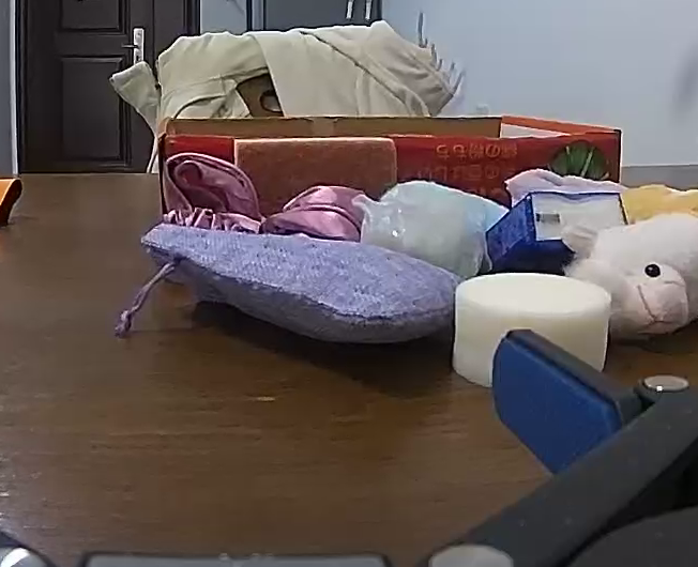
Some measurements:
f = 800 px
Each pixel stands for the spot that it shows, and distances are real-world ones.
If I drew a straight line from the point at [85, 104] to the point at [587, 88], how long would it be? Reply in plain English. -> The real-world distance between the point at [85, 104] and the point at [587, 88] is approximately 384.8 centimeters.
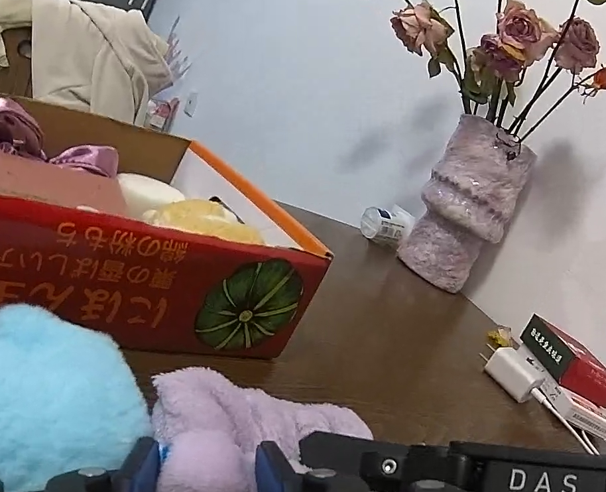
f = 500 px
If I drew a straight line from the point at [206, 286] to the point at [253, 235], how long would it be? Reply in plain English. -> The real-world distance between the point at [206, 286] and the point at [253, 235] is approximately 6.4 centimeters.
